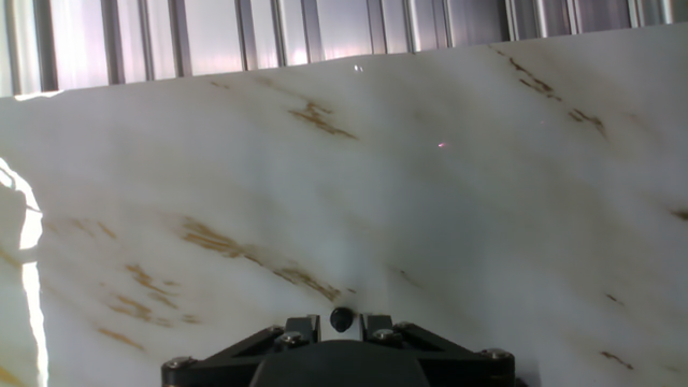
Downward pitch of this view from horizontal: 88°
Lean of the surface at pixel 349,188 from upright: 90°
